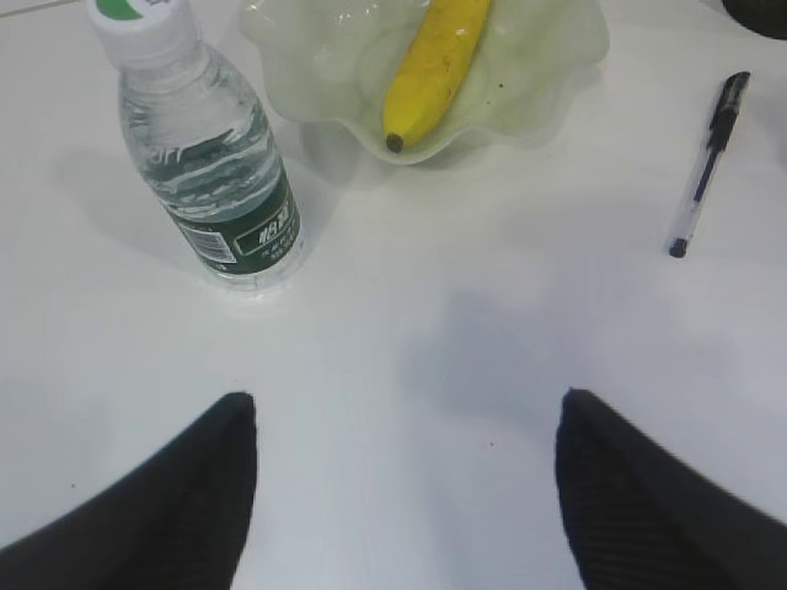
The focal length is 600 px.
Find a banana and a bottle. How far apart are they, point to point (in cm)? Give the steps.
Banana: at (433, 68), depth ≈ 36.7 cm
Bottle: at (198, 135), depth ≈ 23.4 cm
Offset in the image plane ≈ 12.2 cm
Depth offset = 36.7 - 23.4 = 13.3 cm
Straight-line distance = √(offset in the image plane² + depth offset²) = √(12.2² + 13.3²) = 18.0 cm
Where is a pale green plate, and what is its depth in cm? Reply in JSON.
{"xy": [332, 52], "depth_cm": 41.7}
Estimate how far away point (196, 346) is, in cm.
33.0
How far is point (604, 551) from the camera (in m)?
0.096
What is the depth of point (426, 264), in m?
0.351
